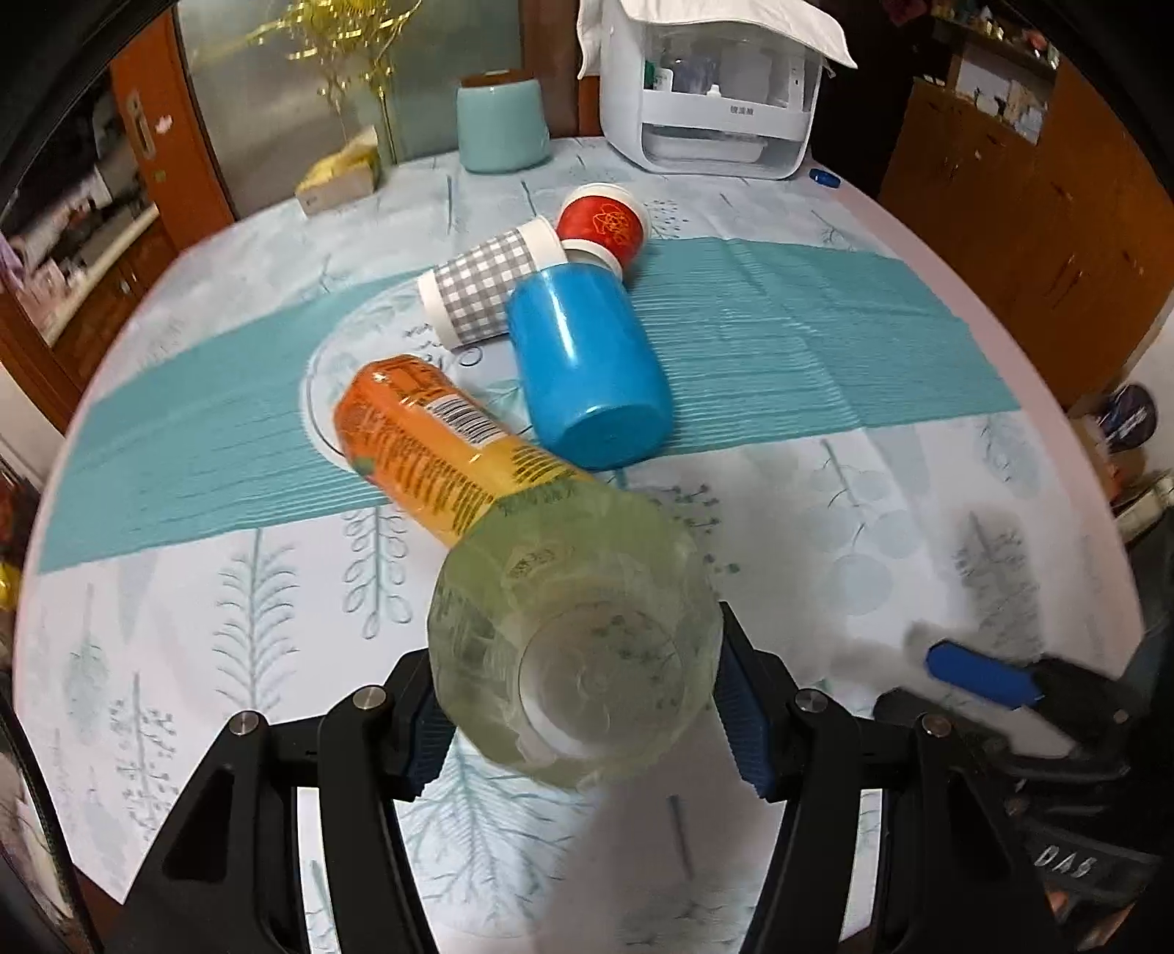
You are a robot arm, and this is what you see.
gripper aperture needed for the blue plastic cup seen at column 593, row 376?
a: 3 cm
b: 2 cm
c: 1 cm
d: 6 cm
d
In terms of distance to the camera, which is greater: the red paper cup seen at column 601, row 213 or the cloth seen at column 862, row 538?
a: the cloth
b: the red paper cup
b
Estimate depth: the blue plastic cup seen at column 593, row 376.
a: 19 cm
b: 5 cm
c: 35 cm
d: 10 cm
a
